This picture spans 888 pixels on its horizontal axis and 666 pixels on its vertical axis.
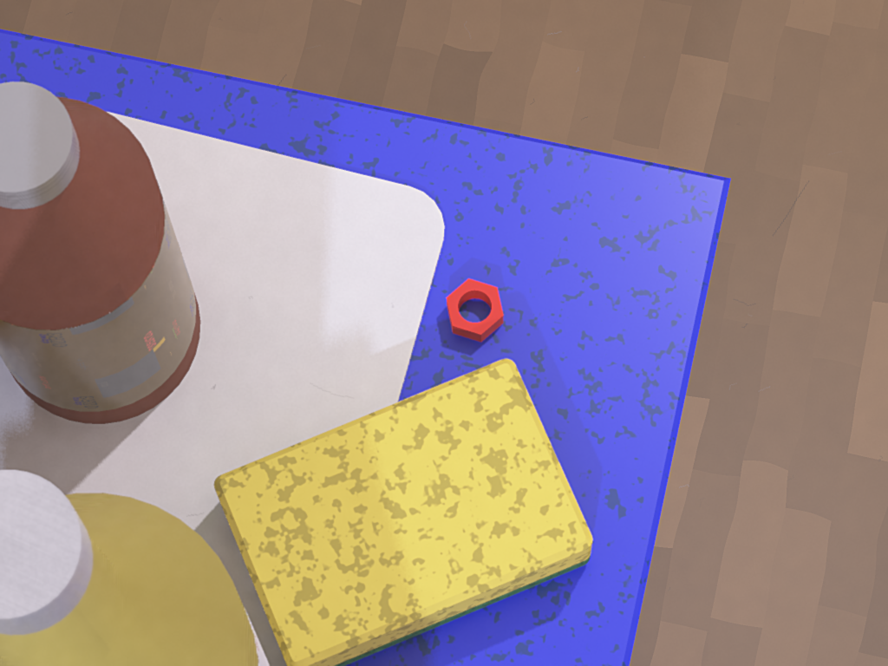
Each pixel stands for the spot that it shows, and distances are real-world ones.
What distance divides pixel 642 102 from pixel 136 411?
856mm

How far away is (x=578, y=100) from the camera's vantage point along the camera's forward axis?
1700 millimetres

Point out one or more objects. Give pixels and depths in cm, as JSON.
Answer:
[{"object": "sponge", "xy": [405, 519], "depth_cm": 85.2}]

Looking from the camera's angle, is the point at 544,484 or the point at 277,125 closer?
the point at 544,484

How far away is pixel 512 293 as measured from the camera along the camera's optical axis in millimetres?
901

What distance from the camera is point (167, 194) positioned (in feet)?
2.98

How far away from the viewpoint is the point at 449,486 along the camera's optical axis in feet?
2.80

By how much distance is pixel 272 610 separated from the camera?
84.5 centimetres

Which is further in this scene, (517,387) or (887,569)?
(887,569)

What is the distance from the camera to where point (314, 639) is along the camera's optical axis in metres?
0.84

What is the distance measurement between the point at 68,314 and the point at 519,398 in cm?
15.0

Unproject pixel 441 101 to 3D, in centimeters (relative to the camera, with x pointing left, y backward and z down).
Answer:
(0.1, -170.2, -13.6)

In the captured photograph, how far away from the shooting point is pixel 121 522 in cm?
66.3

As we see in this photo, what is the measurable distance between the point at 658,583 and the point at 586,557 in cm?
76.2

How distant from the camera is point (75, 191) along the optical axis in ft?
2.47

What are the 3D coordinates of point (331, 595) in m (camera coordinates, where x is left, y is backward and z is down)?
(0.033, -0.846, 0.077)

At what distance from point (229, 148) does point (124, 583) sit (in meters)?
0.30

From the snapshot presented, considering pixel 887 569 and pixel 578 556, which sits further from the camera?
pixel 887 569
